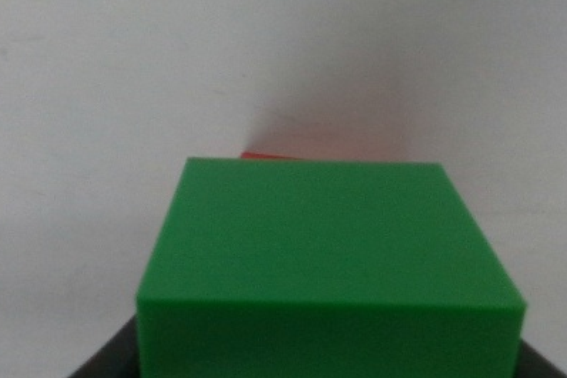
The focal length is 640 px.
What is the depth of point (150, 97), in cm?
19.5
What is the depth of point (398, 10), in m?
0.18
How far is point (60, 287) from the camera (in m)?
0.21
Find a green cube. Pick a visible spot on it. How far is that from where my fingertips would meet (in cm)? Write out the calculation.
Where the fingertips would meet: pixel (312, 357), depth ≈ 11.9 cm
Green cube: pixel (329, 293), depth ≈ 9.5 cm
Ahead = object depth - fingertip depth = 9.5 - 11.9 = -2.4 cm
Right of the fingertips ≈ 0.1 cm
Down from the fingertips ≈ -1.6 cm
Total distance = sqrt(ahead^2 + right^2 + down^2) = sqrt((-2.4)^2 + 0.1^2 + (-1.6)^2) = 2.9 cm
